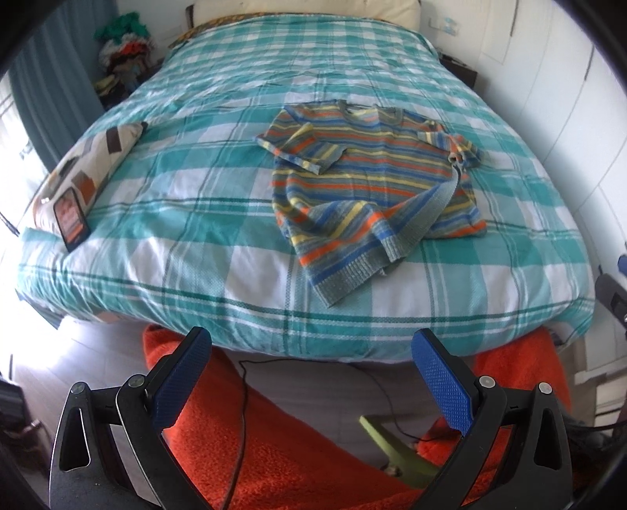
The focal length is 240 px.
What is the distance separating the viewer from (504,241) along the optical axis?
31.7 centimetres

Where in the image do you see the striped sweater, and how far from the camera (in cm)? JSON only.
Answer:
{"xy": [372, 184], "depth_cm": 36.3}

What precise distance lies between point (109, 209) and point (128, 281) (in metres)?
0.23

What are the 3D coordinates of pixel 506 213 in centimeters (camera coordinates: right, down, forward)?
(38.3, -9.3, 35.0)

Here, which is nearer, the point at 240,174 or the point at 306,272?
the point at 306,272

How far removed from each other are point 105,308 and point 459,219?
60.9cm

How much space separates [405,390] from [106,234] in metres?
0.85

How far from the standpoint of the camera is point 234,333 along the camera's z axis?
0.934ft

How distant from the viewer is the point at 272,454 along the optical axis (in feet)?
0.64

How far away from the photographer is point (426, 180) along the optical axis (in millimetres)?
373

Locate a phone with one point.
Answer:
[71,220]

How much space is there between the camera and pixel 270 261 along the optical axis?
0.978 feet

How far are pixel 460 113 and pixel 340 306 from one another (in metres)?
0.71

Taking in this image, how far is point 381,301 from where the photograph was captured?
0.27 meters

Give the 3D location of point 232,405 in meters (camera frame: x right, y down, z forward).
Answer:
(-0.103, 0.191, 0.268)

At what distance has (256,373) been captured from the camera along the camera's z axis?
2.155ft

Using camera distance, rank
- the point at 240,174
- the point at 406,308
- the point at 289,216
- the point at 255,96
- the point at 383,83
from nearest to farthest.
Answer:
the point at 406,308 < the point at 289,216 < the point at 240,174 < the point at 255,96 < the point at 383,83

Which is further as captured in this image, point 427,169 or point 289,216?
point 427,169

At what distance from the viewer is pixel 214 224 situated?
0.33m

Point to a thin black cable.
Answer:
(243, 420)

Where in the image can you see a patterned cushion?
[90, 165]
